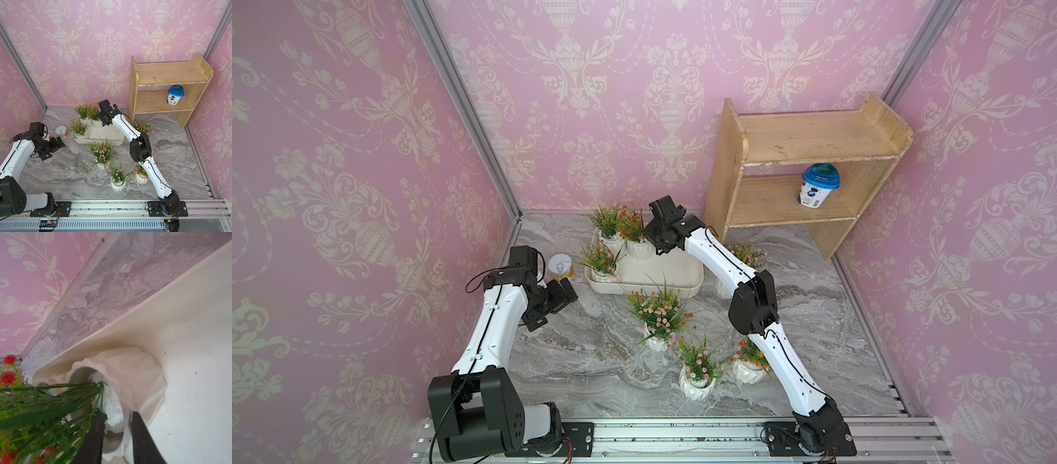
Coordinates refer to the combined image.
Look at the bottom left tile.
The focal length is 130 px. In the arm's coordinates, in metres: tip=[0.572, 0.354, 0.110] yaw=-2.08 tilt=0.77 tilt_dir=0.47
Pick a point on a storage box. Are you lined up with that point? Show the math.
Storage box: at (211, 328)
Spot straight below the gripper: (120, 417)
Error right in the picture ≈ 0.049 m
Error up in the picture ≈ 0.064 m
Picture right, in the arm's axes = (cos(yaw), sin(yaw)) = (cos(-2.08), sin(-2.08)) = (-0.487, -0.873)
Picture up, in the arm's axes = (-sin(yaw), cos(yaw)) = (0.873, -0.487)
Move = error right × picture right + error up × picture up = 0.049 × (-0.487, -0.873) + 0.064 × (0.873, -0.487) = (0.032, -0.074) m
Target = tip + move = (0.572, 0.354) + (0.032, -0.074) = (0.604, 0.280) m
Length of the move = √(0.032² + (-0.074)²) = 0.081 m
Lined up (within 0.02 m)? 0.081 ≥ 0.02, so no
